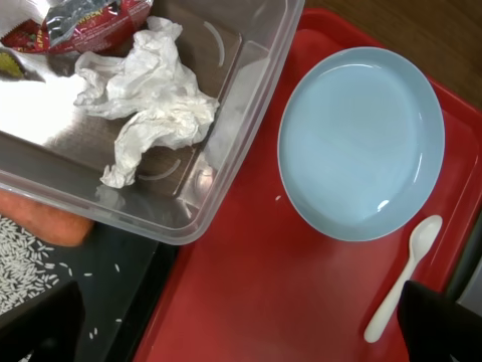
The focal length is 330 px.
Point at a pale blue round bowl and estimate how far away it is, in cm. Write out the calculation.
Location: (362, 131)
Opposite edges: (361, 47), (361, 240)
Apparent span = 240 - 47 = 193 px
True span: about 18.6 cm
Distance from the camera = focal length * true span / apparent span = 330 * 18.6 / 193 = 31.8 cm
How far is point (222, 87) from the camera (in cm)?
28.8
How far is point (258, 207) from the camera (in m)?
0.311
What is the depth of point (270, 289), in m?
0.325
